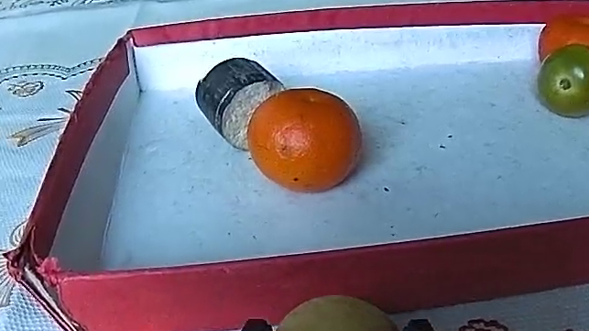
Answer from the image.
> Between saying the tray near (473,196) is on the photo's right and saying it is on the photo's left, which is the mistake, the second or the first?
the second
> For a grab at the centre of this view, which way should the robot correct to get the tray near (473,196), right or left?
right
